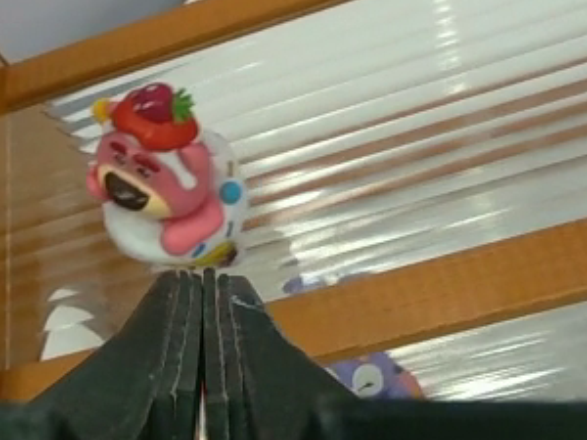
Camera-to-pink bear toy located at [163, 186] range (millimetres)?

182 millimetres

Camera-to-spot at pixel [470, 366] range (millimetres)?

364 millimetres

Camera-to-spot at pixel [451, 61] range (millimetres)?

253 millimetres

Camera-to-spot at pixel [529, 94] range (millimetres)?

244 millimetres

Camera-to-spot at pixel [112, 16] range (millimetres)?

513 millimetres

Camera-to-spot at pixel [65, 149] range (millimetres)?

271 millimetres

